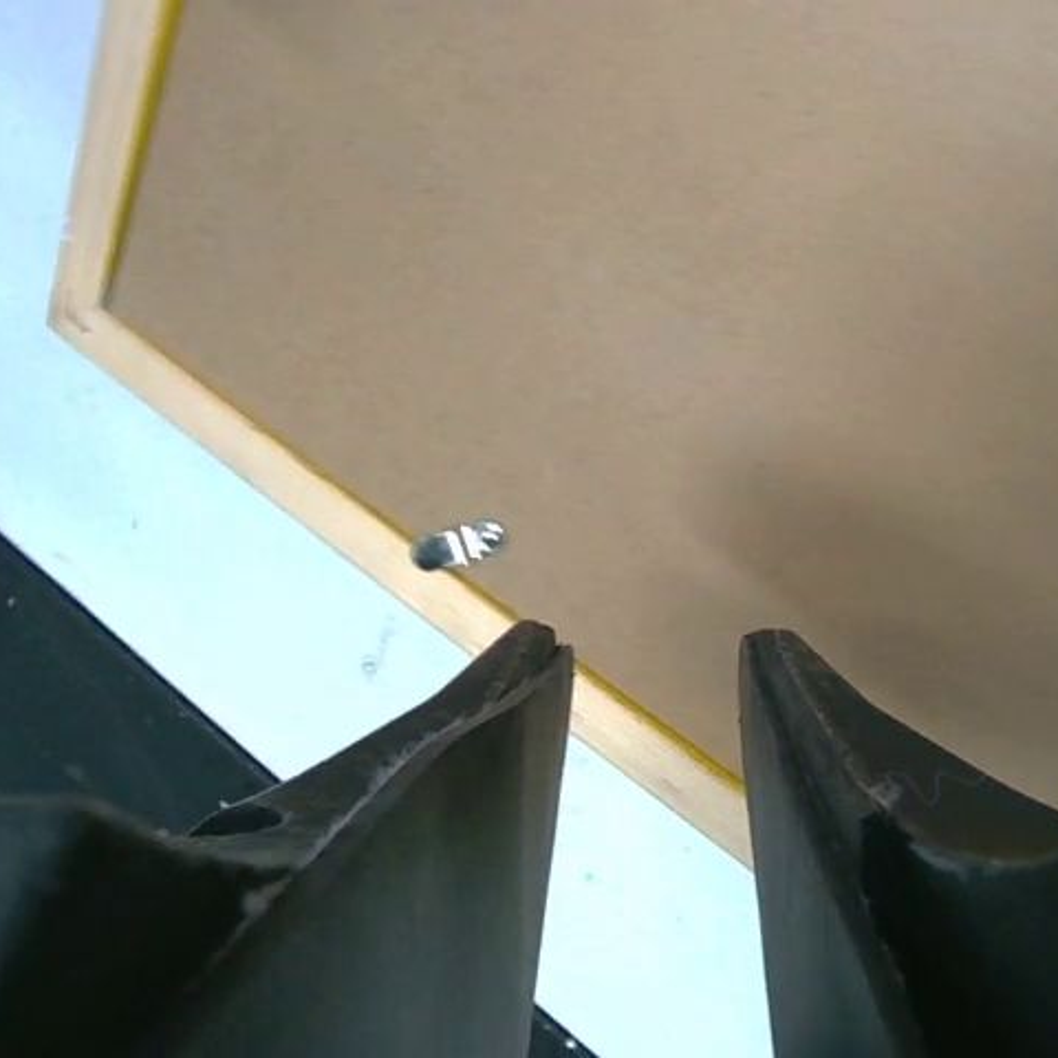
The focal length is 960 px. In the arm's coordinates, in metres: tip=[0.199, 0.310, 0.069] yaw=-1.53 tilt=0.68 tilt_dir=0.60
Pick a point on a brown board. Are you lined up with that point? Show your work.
Brown board: at (1003, 340)
Where the gripper would land, going straight down: (751, 549)
Gap right in the picture ~ 0.044 m
Gap up in the picture ~ 0.044 m
Picture right, in the arm's axes = (cos(yaw), sin(yaw)) = (cos(-1.53), sin(-1.53)) = (0.041, -0.999)
Picture up, in the arm's axes = (-sin(yaw), cos(yaw)) = (0.999, 0.041)
Move = gap right * picture right + gap up * picture up = 0.044 * (0.041, -0.999) + 0.044 * (0.999, 0.041) = (0.046, -0.042) m
New position = tip + move = (0.199, 0.310) + (0.046, -0.042) = (0.245, 0.268) m
Distance to move = sqrt(0.046**2 + (-0.042)**2) = 0.062 m
Lined up (within 0.02 m)? 0.062 >= 0.02, so no
